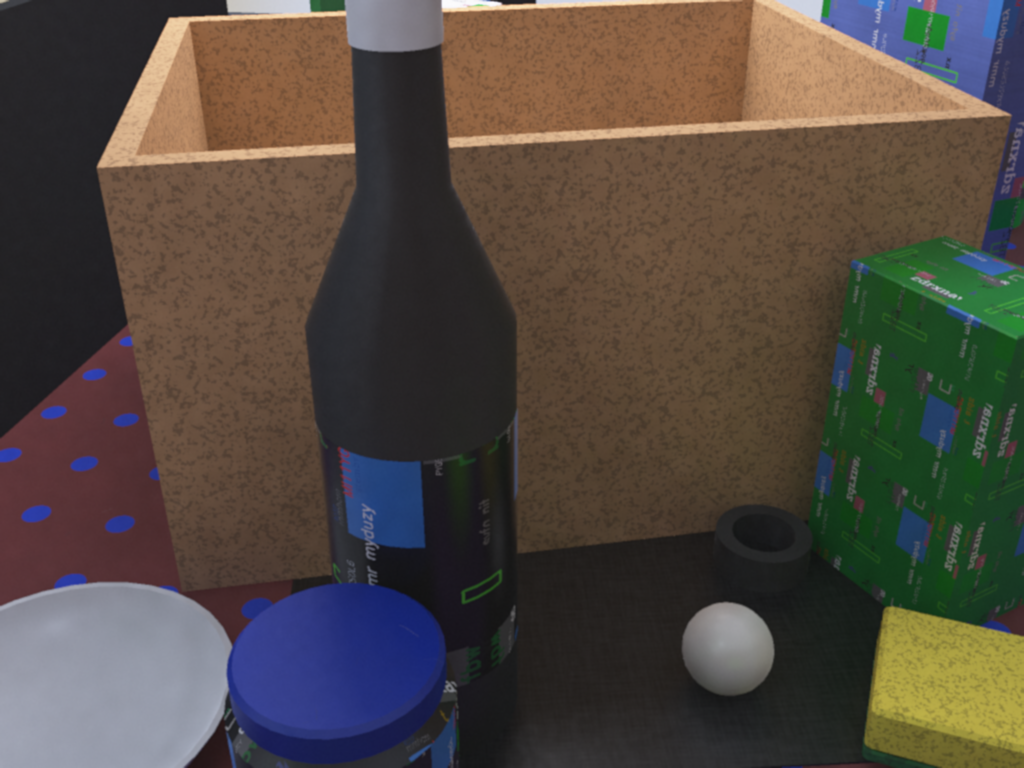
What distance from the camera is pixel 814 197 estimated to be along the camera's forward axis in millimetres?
495

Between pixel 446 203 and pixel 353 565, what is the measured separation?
0.143 meters

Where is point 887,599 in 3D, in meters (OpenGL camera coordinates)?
(0.183, -0.105, -0.526)

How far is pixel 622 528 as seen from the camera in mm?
571

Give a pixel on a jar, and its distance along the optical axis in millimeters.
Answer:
(342,684), 349 millimeters

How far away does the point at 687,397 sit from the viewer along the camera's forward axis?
0.537 m

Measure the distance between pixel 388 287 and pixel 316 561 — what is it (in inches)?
9.29

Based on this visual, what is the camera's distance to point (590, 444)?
21.30 inches

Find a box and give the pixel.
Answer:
[927, 433]

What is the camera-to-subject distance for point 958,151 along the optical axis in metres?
0.496

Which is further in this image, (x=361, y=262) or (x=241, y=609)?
(x=241, y=609)

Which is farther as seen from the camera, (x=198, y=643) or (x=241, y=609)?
(x=241, y=609)

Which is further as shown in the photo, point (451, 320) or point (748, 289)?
point (748, 289)

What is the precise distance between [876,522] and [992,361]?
0.114 meters

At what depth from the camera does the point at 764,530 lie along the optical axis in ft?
1.868

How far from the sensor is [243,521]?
527 millimetres

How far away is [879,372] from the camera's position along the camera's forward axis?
0.493m

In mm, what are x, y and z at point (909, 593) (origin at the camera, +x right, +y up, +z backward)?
(189, -99, -512)

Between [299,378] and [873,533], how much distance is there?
284 mm
